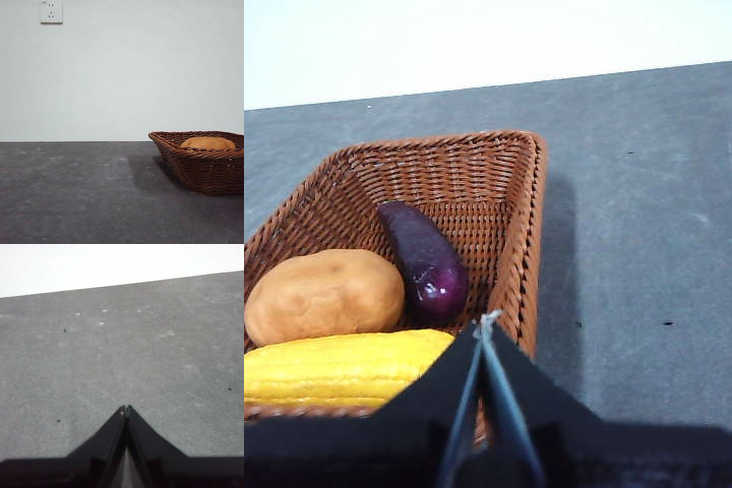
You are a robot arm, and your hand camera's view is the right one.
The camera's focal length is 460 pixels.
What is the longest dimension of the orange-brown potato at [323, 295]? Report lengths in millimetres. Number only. 88
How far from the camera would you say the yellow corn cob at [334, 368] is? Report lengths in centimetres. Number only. 21.9
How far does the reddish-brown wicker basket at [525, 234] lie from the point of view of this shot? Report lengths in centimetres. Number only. 27.1
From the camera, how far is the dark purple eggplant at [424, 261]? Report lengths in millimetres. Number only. 279
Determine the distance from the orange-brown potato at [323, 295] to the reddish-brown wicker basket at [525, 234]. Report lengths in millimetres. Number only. 117
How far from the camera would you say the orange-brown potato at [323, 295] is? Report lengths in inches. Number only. 9.6
